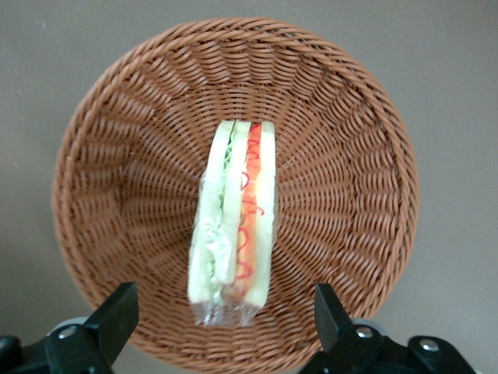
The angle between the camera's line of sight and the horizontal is 82°.
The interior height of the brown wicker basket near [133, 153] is 4.7 cm.
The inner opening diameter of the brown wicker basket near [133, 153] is 27.2 cm.
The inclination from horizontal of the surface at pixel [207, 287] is 31°.
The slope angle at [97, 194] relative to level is 60°.
